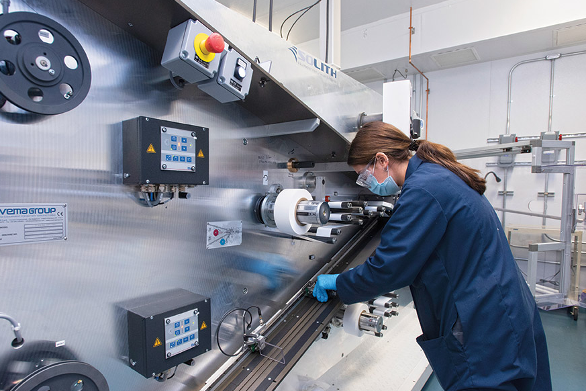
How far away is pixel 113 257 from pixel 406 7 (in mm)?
3756

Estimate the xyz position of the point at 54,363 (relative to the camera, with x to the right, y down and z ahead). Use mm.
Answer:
(-561, 394, 721)

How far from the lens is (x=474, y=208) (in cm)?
106

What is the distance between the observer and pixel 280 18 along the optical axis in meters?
3.70

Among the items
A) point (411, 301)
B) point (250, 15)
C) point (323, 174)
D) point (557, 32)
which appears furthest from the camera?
point (250, 15)

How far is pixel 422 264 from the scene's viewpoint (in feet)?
3.41

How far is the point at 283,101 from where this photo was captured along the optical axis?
3.70 ft

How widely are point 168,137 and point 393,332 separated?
6.69 ft

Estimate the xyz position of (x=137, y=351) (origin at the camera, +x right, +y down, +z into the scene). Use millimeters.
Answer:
(-415, 414, 832)

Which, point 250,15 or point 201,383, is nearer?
point 201,383

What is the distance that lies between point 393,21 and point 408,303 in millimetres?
2914

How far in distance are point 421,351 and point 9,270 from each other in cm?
212

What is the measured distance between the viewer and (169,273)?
38.4 inches

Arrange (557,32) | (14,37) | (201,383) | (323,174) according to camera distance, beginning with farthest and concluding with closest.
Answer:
(557,32) → (323,174) → (201,383) → (14,37)

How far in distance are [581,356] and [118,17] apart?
3.41 metres

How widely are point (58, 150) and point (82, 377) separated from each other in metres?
0.54

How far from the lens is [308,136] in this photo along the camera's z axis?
4.55ft

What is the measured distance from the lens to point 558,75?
11.8 ft

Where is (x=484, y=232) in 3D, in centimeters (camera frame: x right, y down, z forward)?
(59, 12, 105)

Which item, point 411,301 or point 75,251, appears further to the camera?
point 411,301

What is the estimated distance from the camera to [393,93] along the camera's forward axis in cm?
150

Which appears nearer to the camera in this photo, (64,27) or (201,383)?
(64,27)

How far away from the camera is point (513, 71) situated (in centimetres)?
380
